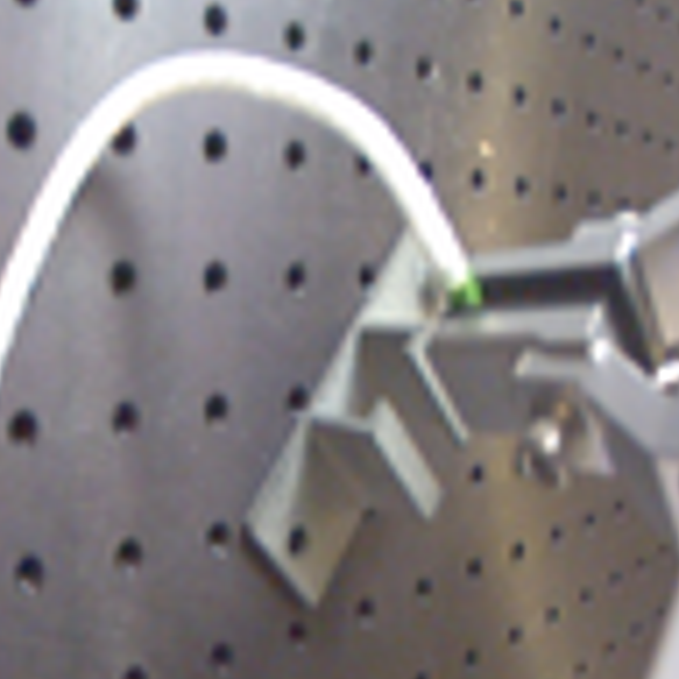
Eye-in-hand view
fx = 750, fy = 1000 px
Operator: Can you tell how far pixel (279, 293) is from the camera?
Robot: 19.0cm
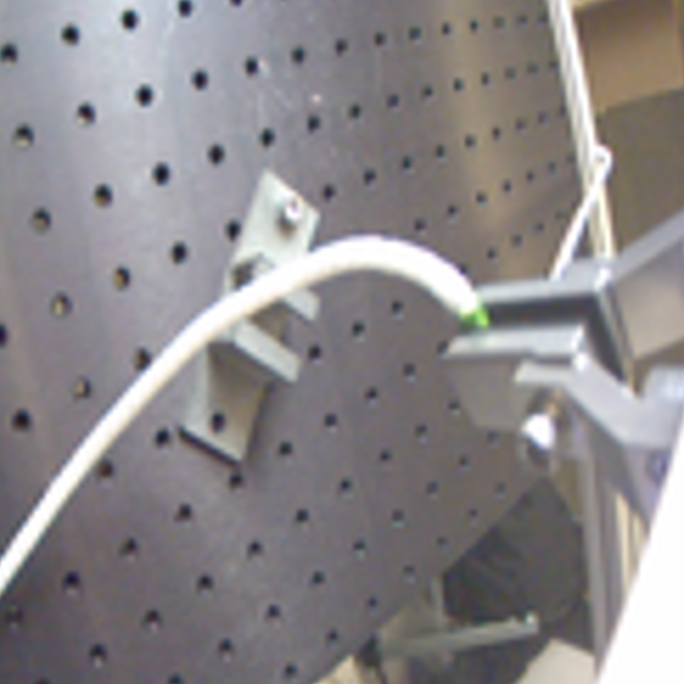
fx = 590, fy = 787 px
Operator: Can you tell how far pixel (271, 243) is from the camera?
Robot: 24.2cm
